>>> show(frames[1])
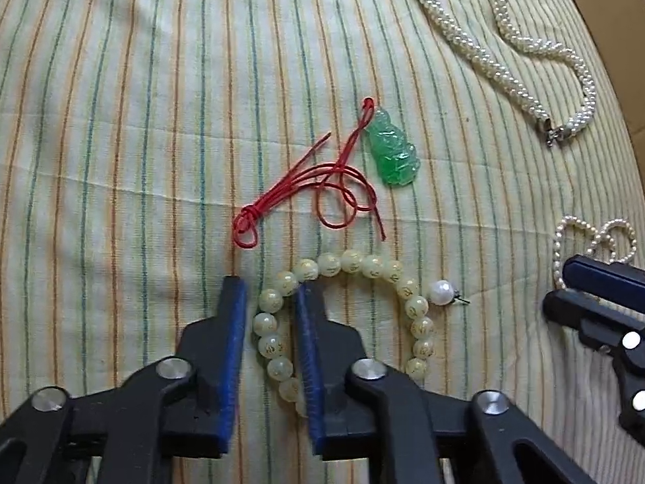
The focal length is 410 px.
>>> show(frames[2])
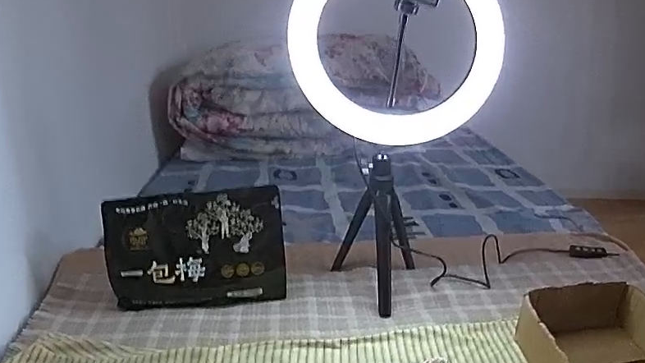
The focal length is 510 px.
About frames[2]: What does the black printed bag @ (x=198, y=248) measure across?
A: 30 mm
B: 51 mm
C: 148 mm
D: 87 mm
C
